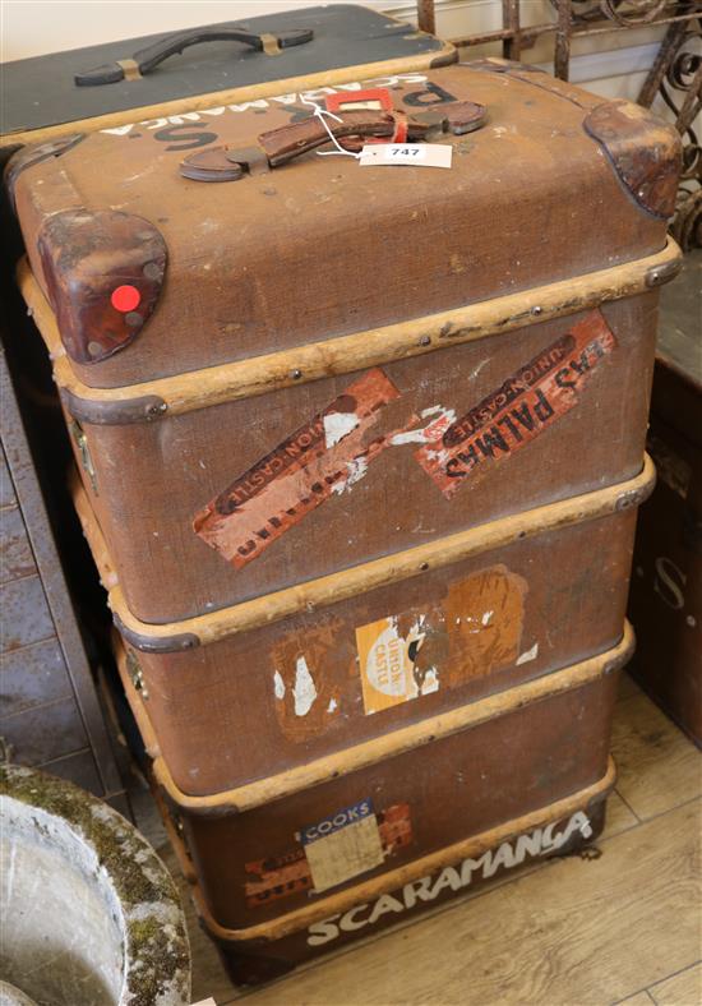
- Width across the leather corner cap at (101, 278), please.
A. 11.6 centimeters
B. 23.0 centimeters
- A
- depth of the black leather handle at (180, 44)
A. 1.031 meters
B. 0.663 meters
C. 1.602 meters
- C
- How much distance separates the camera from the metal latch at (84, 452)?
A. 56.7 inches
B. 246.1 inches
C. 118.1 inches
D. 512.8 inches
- A
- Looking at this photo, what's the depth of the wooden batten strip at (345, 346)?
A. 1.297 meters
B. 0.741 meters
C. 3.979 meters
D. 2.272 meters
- A
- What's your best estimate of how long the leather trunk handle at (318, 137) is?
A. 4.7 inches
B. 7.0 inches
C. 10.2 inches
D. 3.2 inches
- C
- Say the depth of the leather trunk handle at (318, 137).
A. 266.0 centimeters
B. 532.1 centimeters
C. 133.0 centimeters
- C
